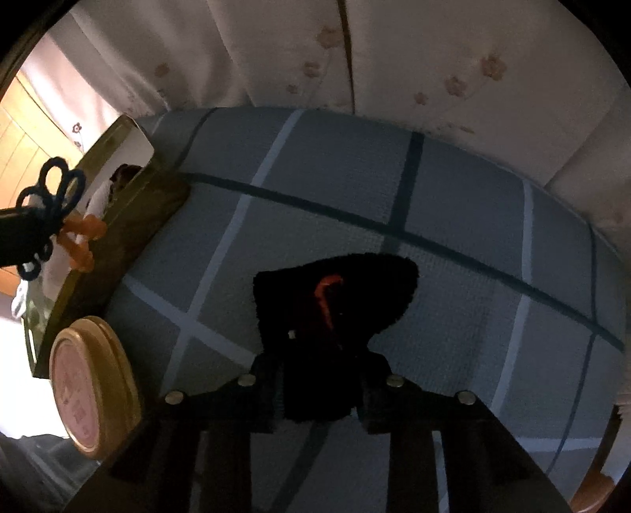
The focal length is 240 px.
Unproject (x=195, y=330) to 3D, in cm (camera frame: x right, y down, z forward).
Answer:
(-8.0, 3.8, 14.0)

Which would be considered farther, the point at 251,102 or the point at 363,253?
the point at 251,102

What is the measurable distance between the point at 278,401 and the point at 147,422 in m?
0.046

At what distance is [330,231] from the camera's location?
14.7 centimetres

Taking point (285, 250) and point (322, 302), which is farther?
point (285, 250)

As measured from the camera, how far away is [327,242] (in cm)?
14.6

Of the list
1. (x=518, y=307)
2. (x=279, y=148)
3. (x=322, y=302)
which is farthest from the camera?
(x=279, y=148)

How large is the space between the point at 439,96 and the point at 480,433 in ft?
0.653

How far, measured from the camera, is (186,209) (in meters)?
0.168

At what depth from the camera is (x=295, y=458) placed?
110 mm

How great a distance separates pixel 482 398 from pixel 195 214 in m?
0.234

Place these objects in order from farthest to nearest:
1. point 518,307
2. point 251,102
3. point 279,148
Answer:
point 251,102 > point 279,148 > point 518,307

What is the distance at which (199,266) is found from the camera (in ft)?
0.500

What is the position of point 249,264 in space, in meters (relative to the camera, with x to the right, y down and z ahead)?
(-0.043, -0.004, 0.148)

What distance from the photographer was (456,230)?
0.452 ft

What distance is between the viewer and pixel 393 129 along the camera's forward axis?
0.165 meters

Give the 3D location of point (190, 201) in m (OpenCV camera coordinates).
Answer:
(-0.102, -0.056, 0.170)

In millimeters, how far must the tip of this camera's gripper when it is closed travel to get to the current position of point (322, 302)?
41

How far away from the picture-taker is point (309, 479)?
10.5 centimetres

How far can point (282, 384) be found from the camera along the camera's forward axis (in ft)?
0.260

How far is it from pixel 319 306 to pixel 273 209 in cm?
8.8

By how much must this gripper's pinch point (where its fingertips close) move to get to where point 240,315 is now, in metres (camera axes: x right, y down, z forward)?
(-0.048, -0.010, 0.010)

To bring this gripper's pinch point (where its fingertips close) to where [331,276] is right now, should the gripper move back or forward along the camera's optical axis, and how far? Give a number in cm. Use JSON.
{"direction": "back", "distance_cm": 2.5}

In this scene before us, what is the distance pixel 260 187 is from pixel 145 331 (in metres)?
0.137

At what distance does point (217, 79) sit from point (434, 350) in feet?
1.044

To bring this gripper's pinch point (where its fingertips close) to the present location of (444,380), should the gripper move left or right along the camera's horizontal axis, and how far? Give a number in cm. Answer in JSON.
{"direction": "right", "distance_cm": 7.0}

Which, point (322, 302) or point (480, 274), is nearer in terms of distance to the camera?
point (322, 302)
